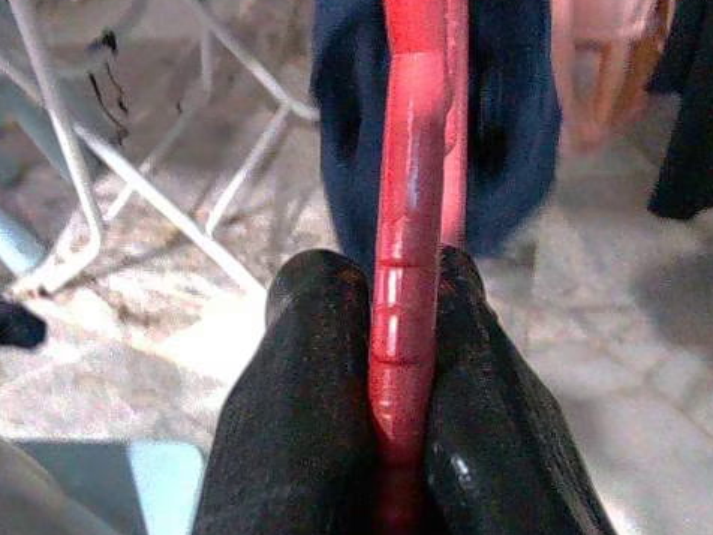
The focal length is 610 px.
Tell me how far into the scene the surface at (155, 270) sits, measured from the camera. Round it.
112 centimetres
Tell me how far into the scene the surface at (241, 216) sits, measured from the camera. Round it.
116 centimetres
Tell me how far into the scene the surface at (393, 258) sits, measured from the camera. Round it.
6 centimetres
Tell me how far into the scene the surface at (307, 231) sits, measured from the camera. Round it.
109 centimetres
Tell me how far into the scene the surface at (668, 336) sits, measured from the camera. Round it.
85 centimetres
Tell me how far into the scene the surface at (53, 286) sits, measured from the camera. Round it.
112 centimetres
